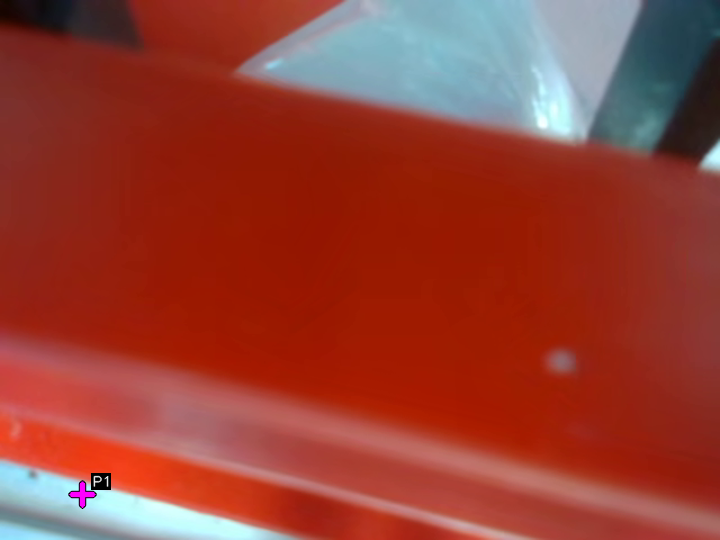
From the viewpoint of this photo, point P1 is 10.0 cm away.
